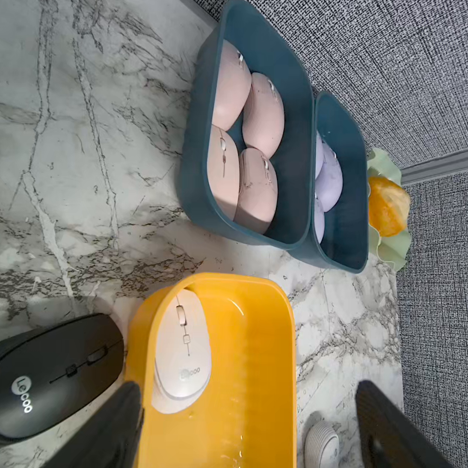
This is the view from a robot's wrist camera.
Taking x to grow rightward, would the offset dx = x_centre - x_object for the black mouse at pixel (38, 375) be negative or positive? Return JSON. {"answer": "positive"}
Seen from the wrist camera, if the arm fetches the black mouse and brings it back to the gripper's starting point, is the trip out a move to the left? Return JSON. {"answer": "yes"}
